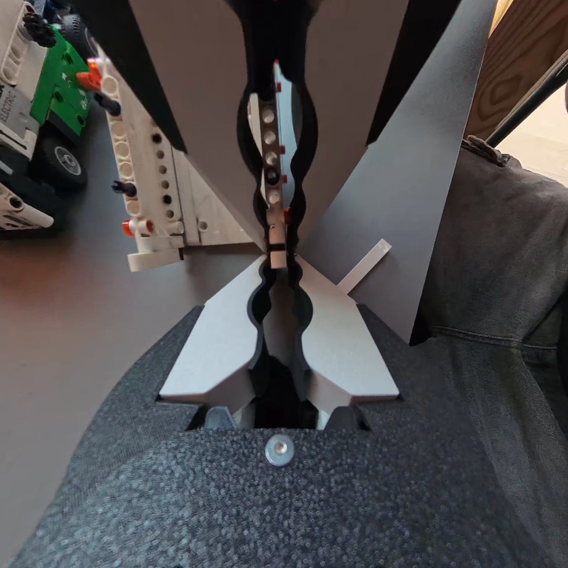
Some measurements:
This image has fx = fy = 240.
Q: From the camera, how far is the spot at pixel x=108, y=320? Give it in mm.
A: 148 millimetres
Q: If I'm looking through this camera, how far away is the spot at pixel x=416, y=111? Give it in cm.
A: 18 centimetres
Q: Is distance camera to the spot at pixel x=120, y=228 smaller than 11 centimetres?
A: no
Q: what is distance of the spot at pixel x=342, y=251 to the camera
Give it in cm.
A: 15 centimetres
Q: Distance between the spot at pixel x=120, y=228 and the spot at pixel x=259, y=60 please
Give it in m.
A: 0.14 metres
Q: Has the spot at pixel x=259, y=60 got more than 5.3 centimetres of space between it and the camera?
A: yes
